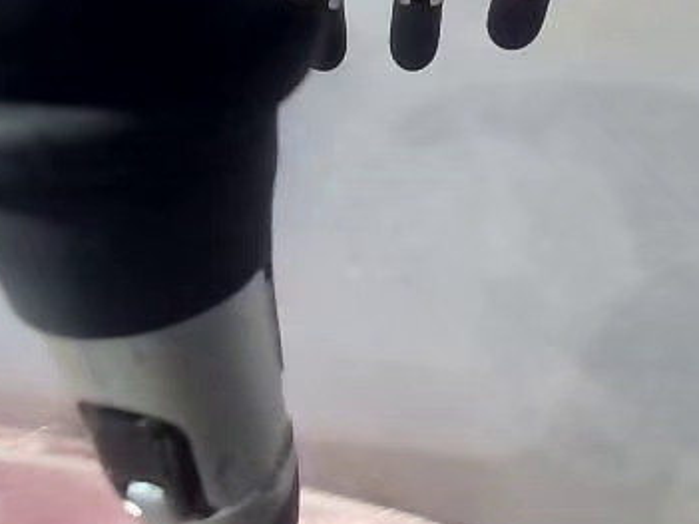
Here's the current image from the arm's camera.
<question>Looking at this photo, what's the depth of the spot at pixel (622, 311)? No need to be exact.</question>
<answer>12 in</answer>
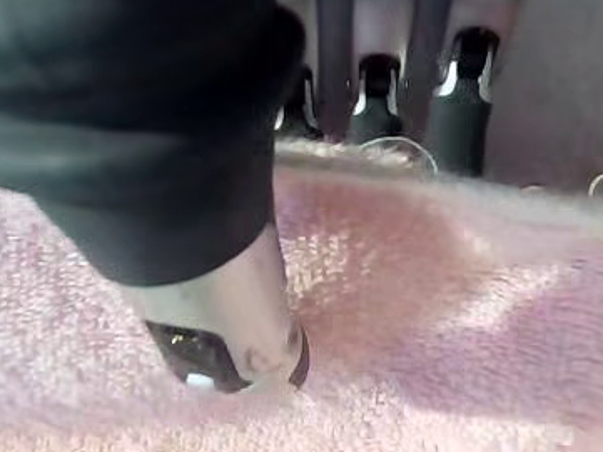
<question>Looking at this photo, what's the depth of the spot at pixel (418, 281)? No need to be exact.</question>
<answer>4 in</answer>
